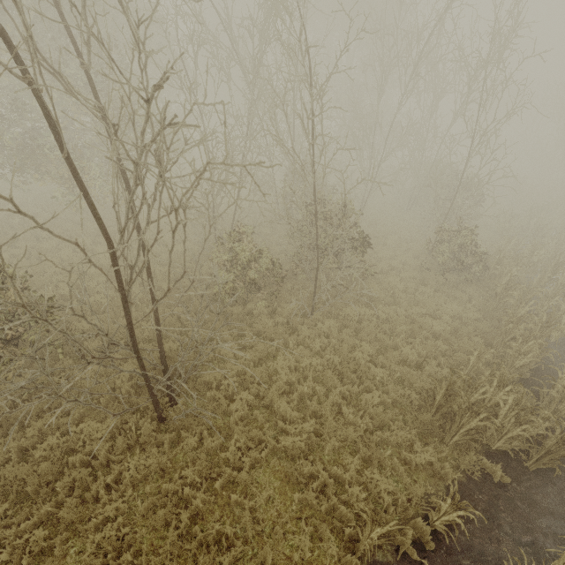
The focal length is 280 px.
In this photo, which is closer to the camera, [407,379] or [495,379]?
[495,379]

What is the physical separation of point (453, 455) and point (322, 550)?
378cm

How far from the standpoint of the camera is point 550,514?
5898mm

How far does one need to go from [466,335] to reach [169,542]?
1029 centimetres

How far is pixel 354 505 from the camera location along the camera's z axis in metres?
5.52

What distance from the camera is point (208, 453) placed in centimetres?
634

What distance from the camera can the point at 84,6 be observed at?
187 inches

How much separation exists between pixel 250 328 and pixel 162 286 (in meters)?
4.00

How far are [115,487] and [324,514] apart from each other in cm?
413

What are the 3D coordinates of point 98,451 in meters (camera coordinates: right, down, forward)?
(-3.86, 3.55, 5.93)

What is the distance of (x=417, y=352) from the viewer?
360 inches

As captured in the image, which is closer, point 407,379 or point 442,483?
point 442,483

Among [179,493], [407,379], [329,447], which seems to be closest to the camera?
[179,493]

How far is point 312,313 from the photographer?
10258mm

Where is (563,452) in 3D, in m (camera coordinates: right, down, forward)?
(5.86, 3.54, 5.89)

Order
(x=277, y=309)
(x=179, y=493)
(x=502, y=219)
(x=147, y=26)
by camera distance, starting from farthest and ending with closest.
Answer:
(x=502, y=219)
(x=277, y=309)
(x=179, y=493)
(x=147, y=26)

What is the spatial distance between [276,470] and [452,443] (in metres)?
4.27

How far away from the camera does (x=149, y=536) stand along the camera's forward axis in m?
5.08

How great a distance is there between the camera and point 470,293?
1207 cm

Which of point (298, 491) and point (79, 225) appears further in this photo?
point (79, 225)

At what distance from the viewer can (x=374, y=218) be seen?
19.6 m

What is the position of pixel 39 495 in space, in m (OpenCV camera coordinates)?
(-4.47, 3.92, 5.19)

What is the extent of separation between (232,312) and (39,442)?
555 centimetres
